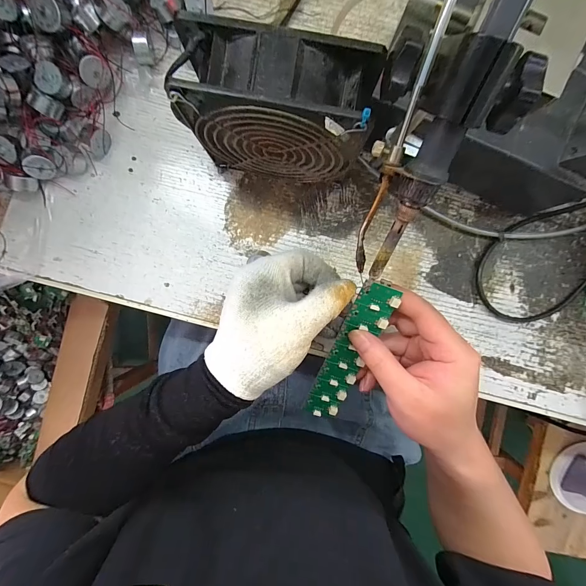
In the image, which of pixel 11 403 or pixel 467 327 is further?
pixel 11 403

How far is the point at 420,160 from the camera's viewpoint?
158 mm

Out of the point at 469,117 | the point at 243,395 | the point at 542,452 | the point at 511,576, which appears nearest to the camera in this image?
the point at 469,117

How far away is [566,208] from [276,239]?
277 millimetres

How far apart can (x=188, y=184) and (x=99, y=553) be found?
31.6cm

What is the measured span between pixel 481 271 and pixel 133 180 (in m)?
0.343

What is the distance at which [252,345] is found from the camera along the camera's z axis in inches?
7.69

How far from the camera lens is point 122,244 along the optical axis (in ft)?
0.928

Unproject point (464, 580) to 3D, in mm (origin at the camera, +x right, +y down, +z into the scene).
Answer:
(156, 263, 266)

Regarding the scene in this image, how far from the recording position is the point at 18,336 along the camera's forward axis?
45.2 centimetres

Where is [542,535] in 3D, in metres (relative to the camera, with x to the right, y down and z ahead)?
(0.519, 0.508, 0.616)

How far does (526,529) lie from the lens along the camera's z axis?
10.91 inches

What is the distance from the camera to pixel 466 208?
289mm

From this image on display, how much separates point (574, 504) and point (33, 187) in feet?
3.286

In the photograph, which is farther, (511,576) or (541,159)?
(511,576)

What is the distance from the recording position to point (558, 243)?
0.290 metres

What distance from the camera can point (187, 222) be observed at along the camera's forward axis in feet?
0.933

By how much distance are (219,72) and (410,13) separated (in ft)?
0.487

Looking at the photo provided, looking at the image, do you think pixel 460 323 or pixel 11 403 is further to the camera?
pixel 11 403

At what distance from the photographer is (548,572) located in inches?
11.02

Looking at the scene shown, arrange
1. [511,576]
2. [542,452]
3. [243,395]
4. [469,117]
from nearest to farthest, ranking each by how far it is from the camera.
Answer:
[469,117] < [243,395] < [511,576] < [542,452]

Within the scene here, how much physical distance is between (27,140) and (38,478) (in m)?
0.296

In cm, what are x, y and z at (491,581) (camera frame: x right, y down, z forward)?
(18.0, 26.3, 26.6)
